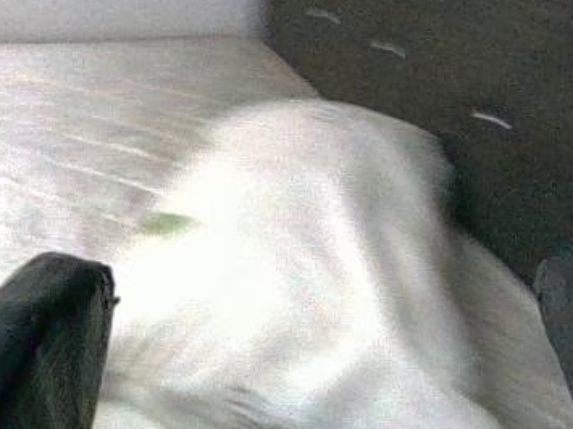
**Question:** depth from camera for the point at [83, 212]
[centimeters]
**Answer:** Approximately 88.0 cm.

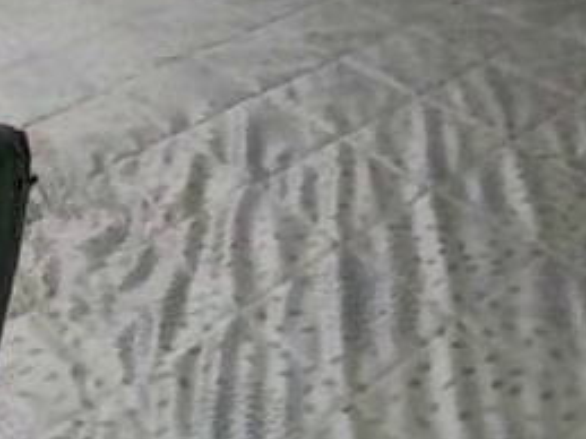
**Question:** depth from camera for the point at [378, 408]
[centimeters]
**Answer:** Approximately 54.0 cm.

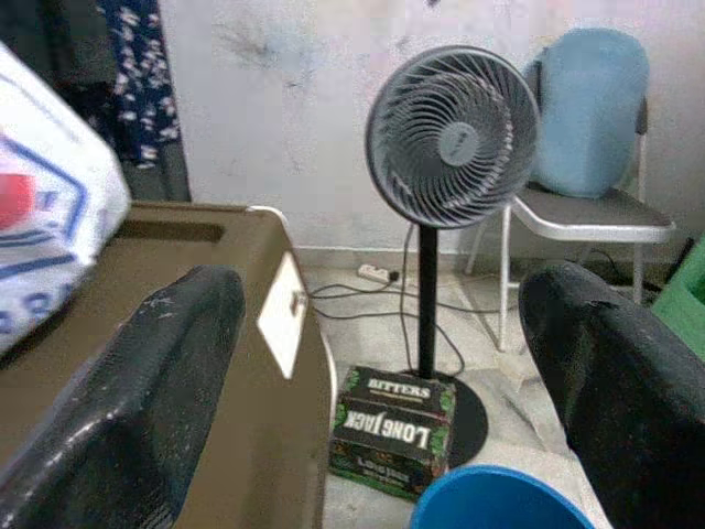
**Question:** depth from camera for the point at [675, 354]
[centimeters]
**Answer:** Approximately 6.3 cm.

